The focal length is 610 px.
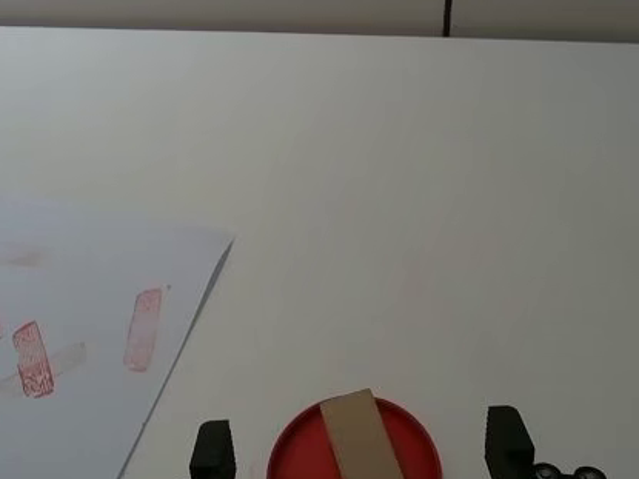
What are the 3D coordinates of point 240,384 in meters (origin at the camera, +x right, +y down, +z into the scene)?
(-0.033, 0.062, 0.256)

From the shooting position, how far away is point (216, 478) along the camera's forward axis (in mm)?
153

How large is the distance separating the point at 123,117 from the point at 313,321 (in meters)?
0.19

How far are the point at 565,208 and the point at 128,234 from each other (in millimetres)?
222

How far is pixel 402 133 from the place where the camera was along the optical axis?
34.4 cm

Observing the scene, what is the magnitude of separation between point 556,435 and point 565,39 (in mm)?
264

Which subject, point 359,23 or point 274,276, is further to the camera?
point 359,23

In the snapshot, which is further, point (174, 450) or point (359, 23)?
point (359, 23)

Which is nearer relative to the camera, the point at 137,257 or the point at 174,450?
the point at 174,450

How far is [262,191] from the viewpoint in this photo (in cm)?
32.6

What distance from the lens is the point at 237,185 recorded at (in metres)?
0.33

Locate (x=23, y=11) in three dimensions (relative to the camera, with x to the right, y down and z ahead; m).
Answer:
(-0.213, -0.164, 0.453)

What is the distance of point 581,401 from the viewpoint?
9.36 inches

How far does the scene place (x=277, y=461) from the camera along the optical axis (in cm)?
22.5

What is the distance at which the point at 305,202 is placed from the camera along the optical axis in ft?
1.04

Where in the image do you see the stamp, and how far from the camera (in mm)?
[368,468], 180 mm

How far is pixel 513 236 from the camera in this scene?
293 millimetres

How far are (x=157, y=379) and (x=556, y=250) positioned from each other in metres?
0.19
